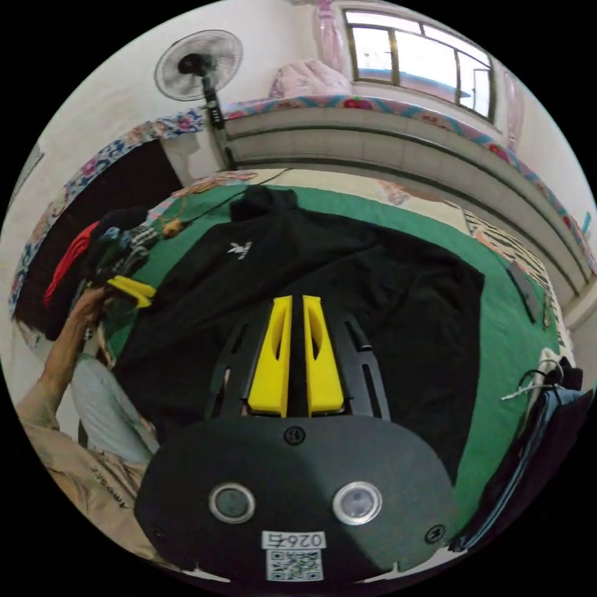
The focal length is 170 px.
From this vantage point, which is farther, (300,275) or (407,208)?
(407,208)

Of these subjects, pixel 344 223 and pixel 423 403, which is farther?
pixel 344 223

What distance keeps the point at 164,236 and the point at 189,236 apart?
0.22 metres

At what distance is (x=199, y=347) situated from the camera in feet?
1.20

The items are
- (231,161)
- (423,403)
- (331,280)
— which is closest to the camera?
(423,403)

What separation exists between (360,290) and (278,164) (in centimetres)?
161.6

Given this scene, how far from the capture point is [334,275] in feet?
1.34

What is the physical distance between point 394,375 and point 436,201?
860 millimetres

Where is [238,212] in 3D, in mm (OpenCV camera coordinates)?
(-233, -331, 578)

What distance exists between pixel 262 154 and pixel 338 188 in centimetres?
122.0

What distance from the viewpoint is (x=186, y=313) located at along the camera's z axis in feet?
1.35

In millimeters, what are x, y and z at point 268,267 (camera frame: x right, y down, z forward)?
(-84, -89, 448)

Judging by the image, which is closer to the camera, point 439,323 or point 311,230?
point 439,323

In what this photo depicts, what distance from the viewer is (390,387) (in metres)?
0.28

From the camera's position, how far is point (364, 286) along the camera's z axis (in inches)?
15.25

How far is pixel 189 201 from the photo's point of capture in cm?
84.2

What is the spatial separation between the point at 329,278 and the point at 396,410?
31.5cm

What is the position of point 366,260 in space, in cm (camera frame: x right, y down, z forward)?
(16.6, -10.5, 41.8)

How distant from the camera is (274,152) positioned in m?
1.27

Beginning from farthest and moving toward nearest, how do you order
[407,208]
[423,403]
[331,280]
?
[407,208]
[331,280]
[423,403]

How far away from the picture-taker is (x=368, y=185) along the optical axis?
70.1 cm

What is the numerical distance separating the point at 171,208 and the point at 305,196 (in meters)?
0.92

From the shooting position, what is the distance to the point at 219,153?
143.1 centimetres
